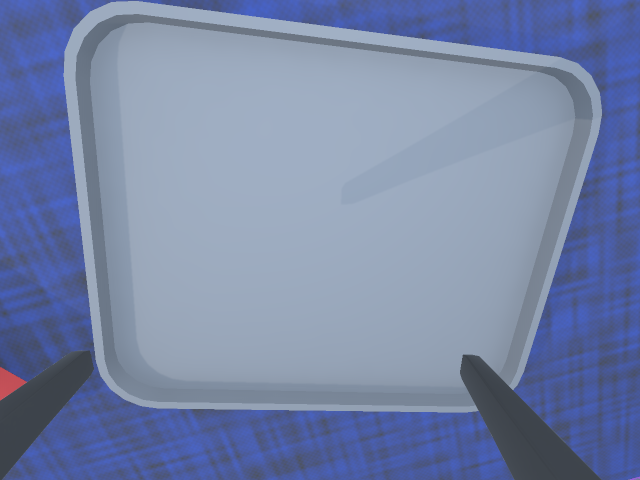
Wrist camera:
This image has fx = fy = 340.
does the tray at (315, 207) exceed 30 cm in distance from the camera no
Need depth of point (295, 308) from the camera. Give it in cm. approximately 14.6 cm
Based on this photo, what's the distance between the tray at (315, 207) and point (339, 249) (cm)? approximately 2.0 cm
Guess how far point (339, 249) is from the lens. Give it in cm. approximately 14.0 cm
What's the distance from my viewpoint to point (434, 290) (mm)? approximately 149 mm
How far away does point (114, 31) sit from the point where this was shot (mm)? approximately 111 mm
